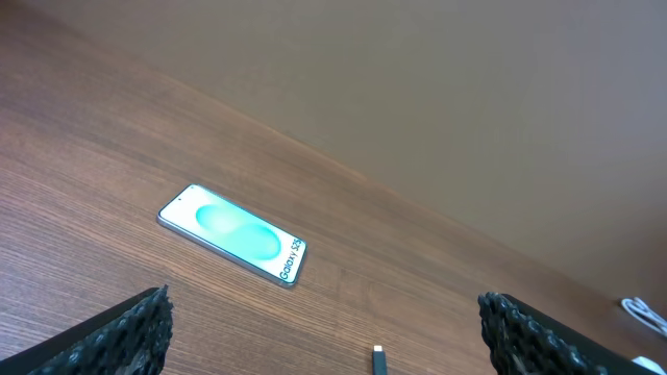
Operator: Tell me the along-axis distance from the gripper's tips to the phone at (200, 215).
[A] 5.5 inches
[B] 14.1 inches
[C] 8.8 inches
Robot: [C] 8.8 inches
Operator: Is the phone left or right of the gripper, and by how much?
[A] 5.3 inches left
[B] 5.3 inches right
Robot: [A] 5.3 inches left
